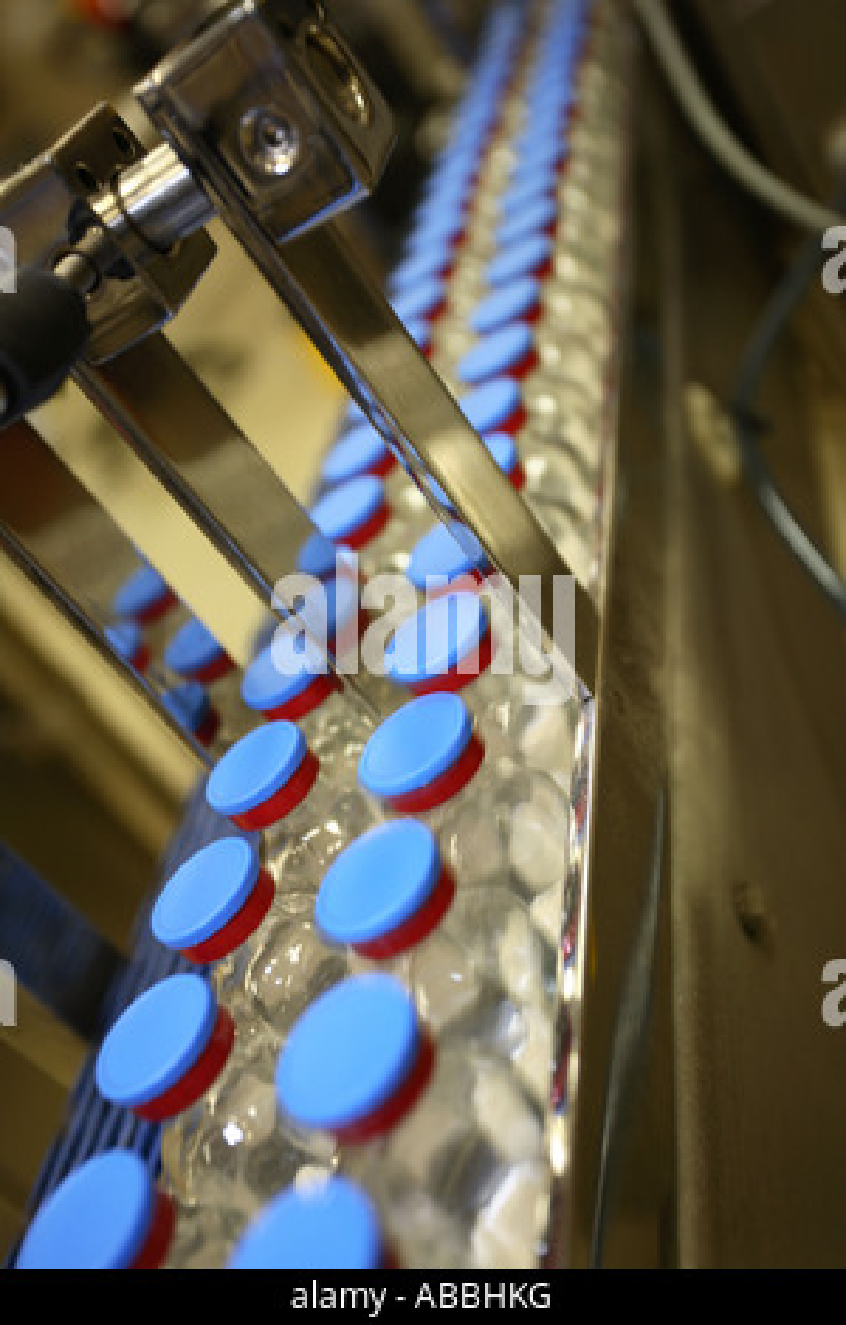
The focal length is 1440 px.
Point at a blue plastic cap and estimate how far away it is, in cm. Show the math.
Location: (348, 1052)
Opposite edges: (297, 1120), (401, 985)
Size in the image = √((401 − 297)² + (1120 − 985)²) = 170 px
Physical size ≈ 3.7 cm
Distance = focal length × physical size / size in the image = 1440 × 3.7 / 170 = 31.3 cm
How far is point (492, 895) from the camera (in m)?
0.363
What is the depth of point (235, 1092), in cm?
36.4
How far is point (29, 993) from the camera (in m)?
0.462
